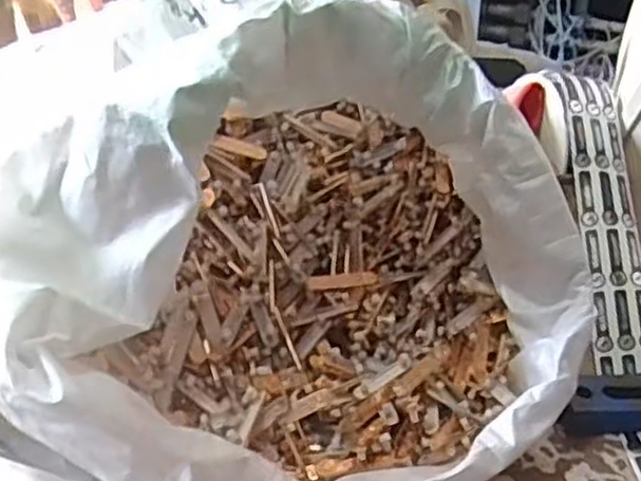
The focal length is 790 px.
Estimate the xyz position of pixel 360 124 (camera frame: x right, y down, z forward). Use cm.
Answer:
(3.9, -10.0, 71.8)

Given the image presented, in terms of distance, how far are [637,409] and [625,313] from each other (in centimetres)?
10.9

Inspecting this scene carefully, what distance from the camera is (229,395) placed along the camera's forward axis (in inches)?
20.69

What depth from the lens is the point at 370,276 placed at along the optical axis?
0.627m

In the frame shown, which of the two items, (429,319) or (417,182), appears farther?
(417,182)

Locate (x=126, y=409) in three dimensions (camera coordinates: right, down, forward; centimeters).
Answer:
(-9.9, 9.0, 42.7)

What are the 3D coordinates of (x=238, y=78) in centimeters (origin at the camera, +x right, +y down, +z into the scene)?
(-4.4, -9.0, 48.4)

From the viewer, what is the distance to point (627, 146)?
758mm

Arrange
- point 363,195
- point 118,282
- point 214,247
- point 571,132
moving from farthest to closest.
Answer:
point 571,132 > point 363,195 > point 214,247 > point 118,282

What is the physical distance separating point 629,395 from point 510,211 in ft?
0.603

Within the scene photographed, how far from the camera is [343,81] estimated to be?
552 millimetres

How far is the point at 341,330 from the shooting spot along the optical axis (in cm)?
60.7

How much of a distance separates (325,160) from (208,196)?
4.26 inches

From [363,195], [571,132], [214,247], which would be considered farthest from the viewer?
[571,132]

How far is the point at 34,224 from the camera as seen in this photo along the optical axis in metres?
0.484

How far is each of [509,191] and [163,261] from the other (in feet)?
0.783

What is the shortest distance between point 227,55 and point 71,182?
11.5 cm

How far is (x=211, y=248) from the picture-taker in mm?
605

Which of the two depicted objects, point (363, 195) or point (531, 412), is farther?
point (363, 195)

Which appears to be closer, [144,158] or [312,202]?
[144,158]

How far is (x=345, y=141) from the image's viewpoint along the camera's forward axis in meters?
0.707

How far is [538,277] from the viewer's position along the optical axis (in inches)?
21.95

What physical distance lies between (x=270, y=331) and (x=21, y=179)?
0.179 m
